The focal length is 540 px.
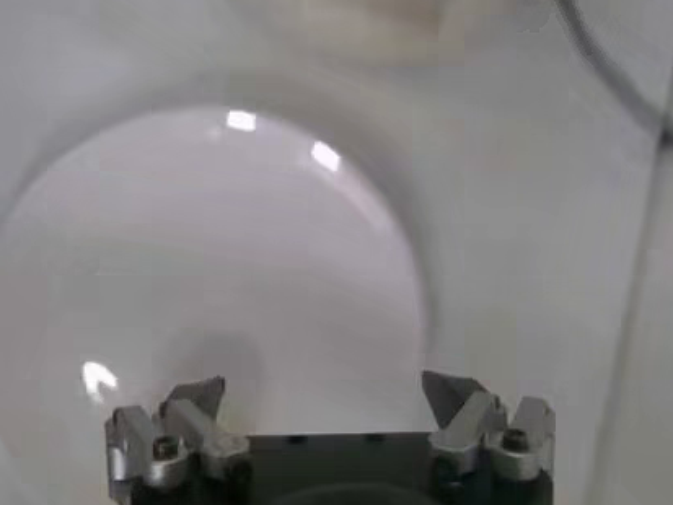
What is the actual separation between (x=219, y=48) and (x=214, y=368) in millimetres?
247

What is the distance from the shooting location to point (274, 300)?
40.6cm

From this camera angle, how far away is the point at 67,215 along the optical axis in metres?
0.368

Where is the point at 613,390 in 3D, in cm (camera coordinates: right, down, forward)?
(23.3, 11.6, 45.7)

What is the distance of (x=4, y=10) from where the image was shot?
0.390m

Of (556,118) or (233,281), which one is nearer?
(233,281)

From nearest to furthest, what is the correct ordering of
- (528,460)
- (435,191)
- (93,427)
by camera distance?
1. (528,460)
2. (93,427)
3. (435,191)

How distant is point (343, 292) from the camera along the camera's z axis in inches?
16.24

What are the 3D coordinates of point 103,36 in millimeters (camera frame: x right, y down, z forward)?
(-177, -163, 403)

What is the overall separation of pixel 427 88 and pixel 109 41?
0.252 metres

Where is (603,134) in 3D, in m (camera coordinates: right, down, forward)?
(0.231, -0.102, 0.478)

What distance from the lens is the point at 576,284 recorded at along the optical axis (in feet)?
1.507

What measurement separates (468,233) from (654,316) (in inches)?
6.97

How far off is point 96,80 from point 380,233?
0.795 ft

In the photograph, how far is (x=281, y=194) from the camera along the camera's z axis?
1.332 feet

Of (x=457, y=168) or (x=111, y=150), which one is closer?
(x=111, y=150)

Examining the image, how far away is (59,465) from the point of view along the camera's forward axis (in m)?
0.360

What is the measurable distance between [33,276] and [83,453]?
130mm

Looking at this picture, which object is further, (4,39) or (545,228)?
(545,228)

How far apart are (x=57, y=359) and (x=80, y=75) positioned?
0.689 feet

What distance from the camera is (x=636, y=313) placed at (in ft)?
1.525

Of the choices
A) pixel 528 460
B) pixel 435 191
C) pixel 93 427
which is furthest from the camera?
pixel 435 191

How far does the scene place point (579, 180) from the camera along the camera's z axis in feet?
1.539
